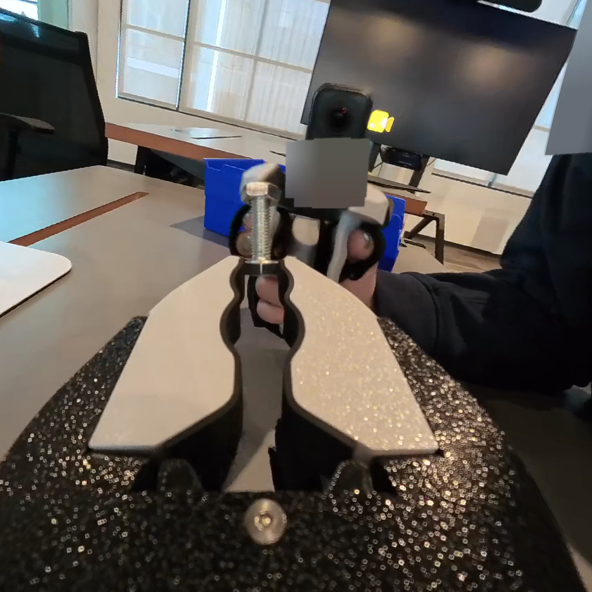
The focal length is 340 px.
Straight-line distance, point (x=146, y=168) to point (x=250, y=300)?
A) 67.4 inches
B) 31.9 inches
B

Give the 3D distance separating point (x=371, y=248) and point (x=187, y=179).
A) 35.2 inches
B) 49.9 inches
A

Does point (x=442, y=168) or point (x=146, y=168) sit farther from the camera?
A) point (x=146, y=168)
B) point (x=442, y=168)
B

Which one is farther, camera-wise: point (x=418, y=201) or point (x=318, y=393)?
A) point (x=318, y=393)
B) point (x=418, y=201)
B

Please tell me the depth of point (x=250, y=300) as seen from the camera.
A) 10.1 inches
B) 18.3 inches
C) 3.1 inches
D) 5.6 inches
A

Checking: how far is point (x=371, y=248) from my camera right now?
A) 26.8 inches
B) 13.9 inches
C) 7.2 inches
C

